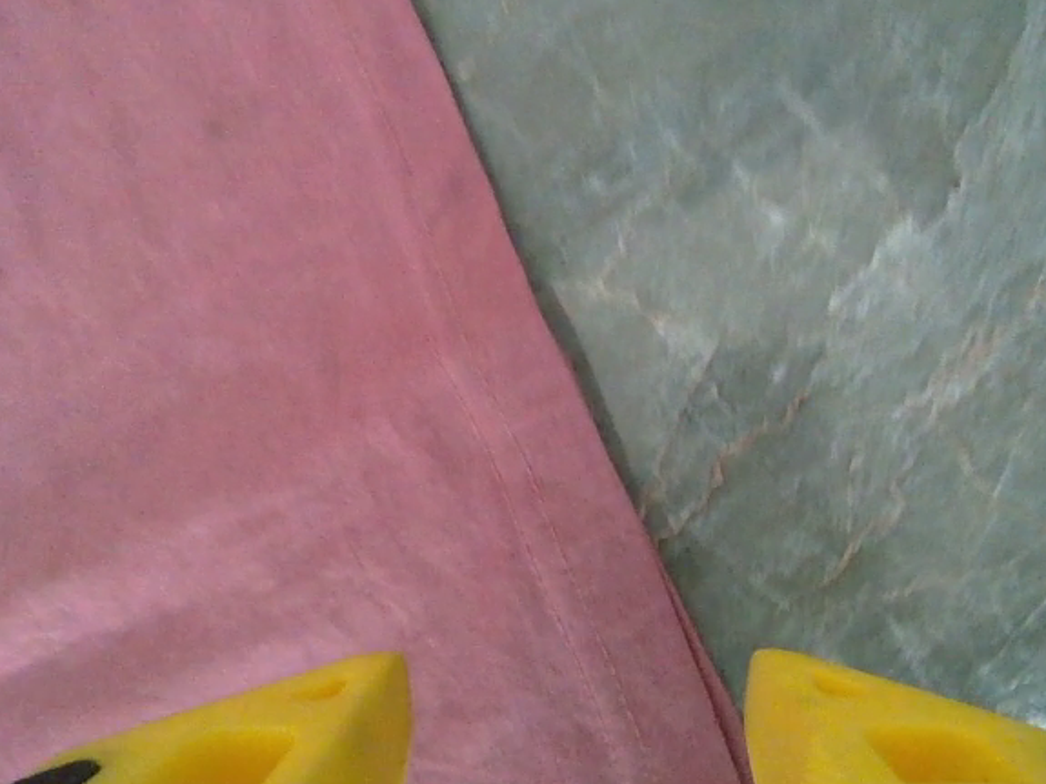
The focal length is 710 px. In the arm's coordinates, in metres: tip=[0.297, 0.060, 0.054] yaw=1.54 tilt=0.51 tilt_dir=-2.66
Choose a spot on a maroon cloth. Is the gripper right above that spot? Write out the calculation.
Maroon cloth: pixel (295, 441)
Spot straight below the gripper: (633, 605)
Gap right in the picture ≈ -0.070 m
Gap up in the picture ≈ 0.029 m
Picture right, in the arm's axes = (cos(yaw), sin(yaw)) = (cos(1.54), sin(1.54)) = (0.031, 1.000)
Picture up, in the arm's axes = (-sin(yaw), cos(yaw)) = (-1.000, 0.031)
Move = gap right × picture right + gap up × picture up = -0.070 × (0.031, 1.000) + 0.029 × (-1.000, 0.031) = (-0.031, -0.069) m
Target = tip + move = (0.297, 0.060) + (-0.031, -0.069) = (0.266, -0.009) m
Length of the move = √((-0.031)² + (-0.069)²) = 0.076 m
Lined up (within 0.02 m)? 0.076 ≥ 0.02, so no
